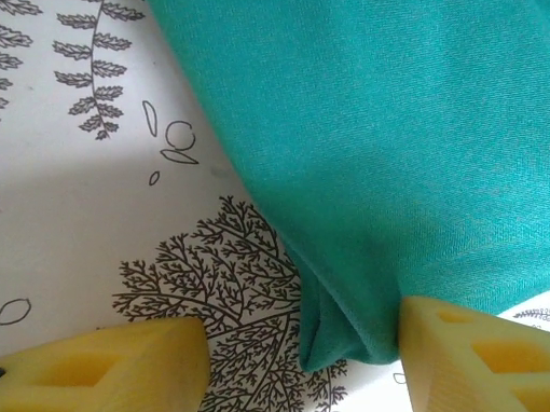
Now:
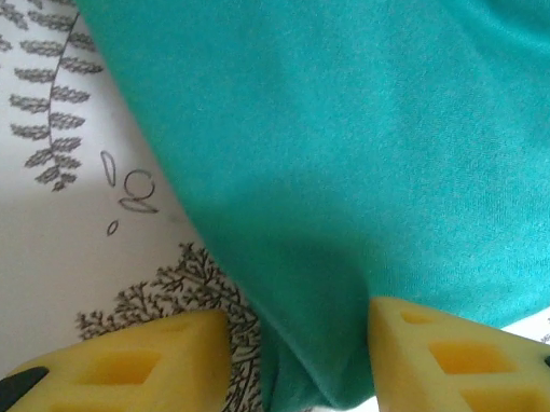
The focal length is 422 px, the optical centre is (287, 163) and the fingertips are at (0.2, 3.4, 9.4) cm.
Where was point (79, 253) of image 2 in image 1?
[121, 203]
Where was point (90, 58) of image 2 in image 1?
[131, 5]
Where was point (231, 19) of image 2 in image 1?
out of view
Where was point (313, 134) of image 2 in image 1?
[359, 84]
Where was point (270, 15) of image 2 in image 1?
out of view
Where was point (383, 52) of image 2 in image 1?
out of view
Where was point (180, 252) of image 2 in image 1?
[220, 205]
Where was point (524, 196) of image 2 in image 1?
out of view
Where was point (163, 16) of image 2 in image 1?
out of view
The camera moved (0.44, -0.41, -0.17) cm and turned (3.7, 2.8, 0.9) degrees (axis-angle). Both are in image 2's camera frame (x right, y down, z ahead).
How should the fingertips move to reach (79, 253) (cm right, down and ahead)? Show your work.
Same point in image 1: (121, 203)
Lens distortion: small
With the camera's turn undone = (121, 203) rotated by (-3.7, -2.8, -0.9) degrees = (96, 235)
Disparity in y = 235 - 253 = -18 px
Pixels from centre = 235 - 163 = 72 px
Depth = (focal length * move down - pixels from centre * move ahead) / disparity = (422 * (-0.41) - 72 * (-0.17)) / (-18) = (-173.02 - (-12.24)) / (-18) = -160.78 / (-18) = 8.9 cm
Right of the camera = (x - centre x) * depth / focal length = (79 - 287) * 8.9 / 422 = -4.4 cm
Down from the camera = (y - centre y) * depth / focal length = (253 - 163) * 8.9 / 422 = 1.9 cm
Offset = (right, down, depth) - fingertips = (-4.4, 1.9, 8.9) - (0.2, 3.4, 9.4) = (-4.6, -1.5, -0.5) cm
Between the fingers? maybe
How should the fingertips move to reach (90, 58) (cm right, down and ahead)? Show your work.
Same point in image 1: (131, 5)
Lens distortion: small
With the camera's turn undone = (131, 5) rotated by (-3.7, -2.8, -0.9) degrees = (109, 35)
Disparity in y = 35 - 58 = -23 px
Pixels from centre = 35 - 163 = -128 px
Depth = (focal length * move down - pixels from centre * move ahead) / disparity = (422 * (-0.41) - (-128) * (-0.17)) / (-23) = (-173.02 - 21.76) / (-23) = -194.78 / (-23) = 8.5 cm
Right of the camera = (x - centre x) * depth / focal length = (90 - 287) * 8.5 / 422 = -4.0 cm
Down from the camera = (y - centre y) * depth / focal length = (58 - 163) * 8.5 / 422 = -2.1 cm
Offset = (right, down, depth) - fingertips = (-4.0, -2.1, 8.5) - (0.2, 3.4, 9.4) = (-4.2, -5.5, -0.9) cm
Between the fingers? no
